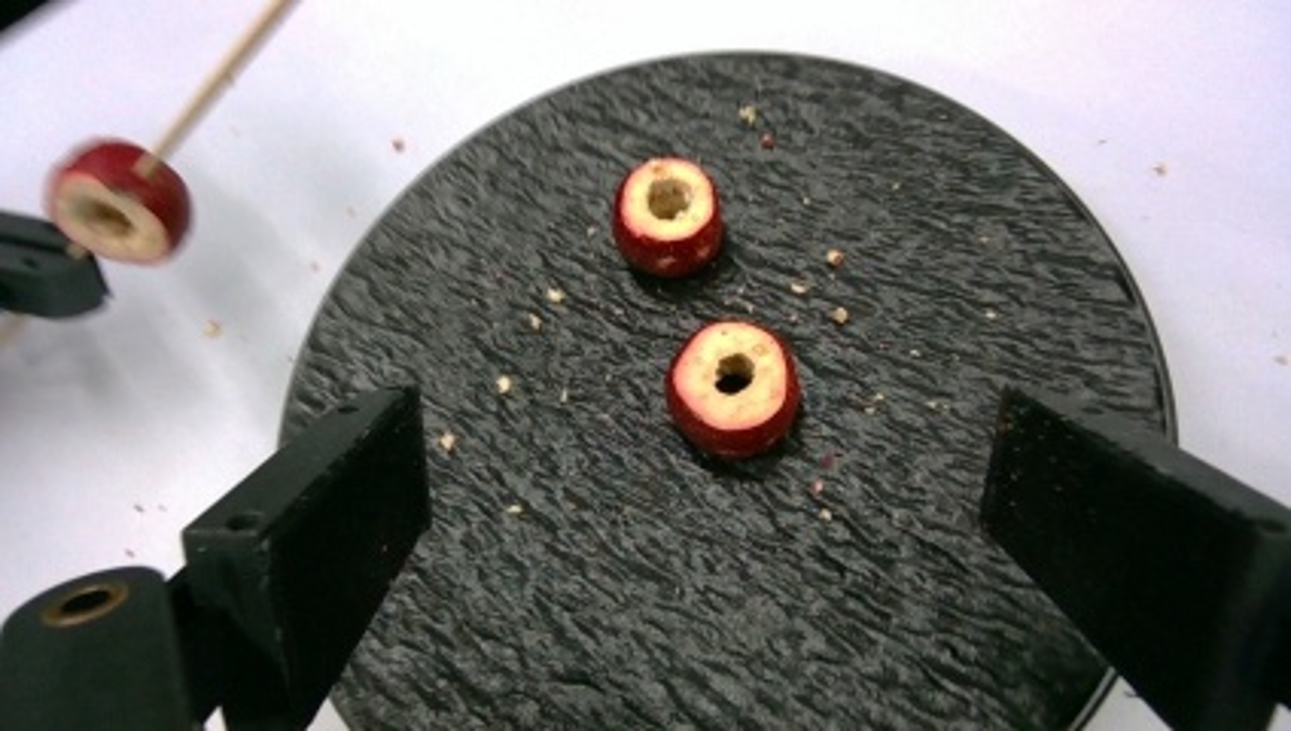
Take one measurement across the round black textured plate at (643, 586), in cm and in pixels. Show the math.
Physical span ≈ 20.7 cm
Edge pixels: (293, 391), (1167, 391)
Span in the image = 1167 − 293 = 874 px
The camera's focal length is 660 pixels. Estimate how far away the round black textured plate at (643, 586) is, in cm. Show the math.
Distance from the camera = focal length × physical span / span in the image = 660 × 20.7 / 874 = 15.6 cm
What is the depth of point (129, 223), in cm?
16.5
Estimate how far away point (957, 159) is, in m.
0.170
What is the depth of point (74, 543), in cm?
20.1
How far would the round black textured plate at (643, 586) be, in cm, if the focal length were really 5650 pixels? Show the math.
Distance from the camera = focal length × physical span / span in the image = 5650 × 20.7 / 874 = 133.8 cm
